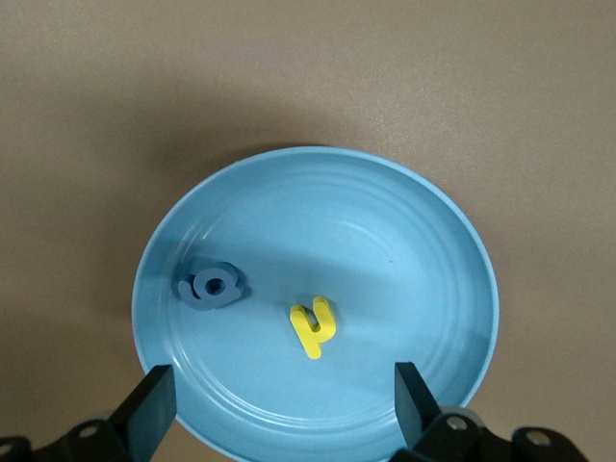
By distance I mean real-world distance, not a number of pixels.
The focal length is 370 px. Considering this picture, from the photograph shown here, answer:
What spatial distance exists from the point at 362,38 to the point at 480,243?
4.64 inches

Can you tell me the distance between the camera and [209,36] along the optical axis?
18.4cm

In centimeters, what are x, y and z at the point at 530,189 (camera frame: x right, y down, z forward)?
(12.2, -2.4, 20.4)

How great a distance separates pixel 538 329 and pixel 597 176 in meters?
0.095

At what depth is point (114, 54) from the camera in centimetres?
18.6

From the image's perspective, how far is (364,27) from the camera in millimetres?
183

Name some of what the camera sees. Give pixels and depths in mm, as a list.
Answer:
- yellow letter [314,327]: 218 mm
- dark blue letter [211,286]: 212 mm

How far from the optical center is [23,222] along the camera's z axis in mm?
210

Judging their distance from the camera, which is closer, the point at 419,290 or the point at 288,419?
the point at 419,290

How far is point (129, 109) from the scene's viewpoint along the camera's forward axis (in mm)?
193

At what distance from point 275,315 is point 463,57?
17.2cm

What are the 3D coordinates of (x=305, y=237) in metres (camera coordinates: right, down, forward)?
(-0.003, 0.003, 0.209)

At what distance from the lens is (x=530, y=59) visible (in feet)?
0.612

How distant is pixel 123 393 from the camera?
241mm

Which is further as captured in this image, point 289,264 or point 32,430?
point 32,430

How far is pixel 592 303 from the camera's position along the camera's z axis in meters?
0.222

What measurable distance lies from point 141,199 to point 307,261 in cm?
9.8
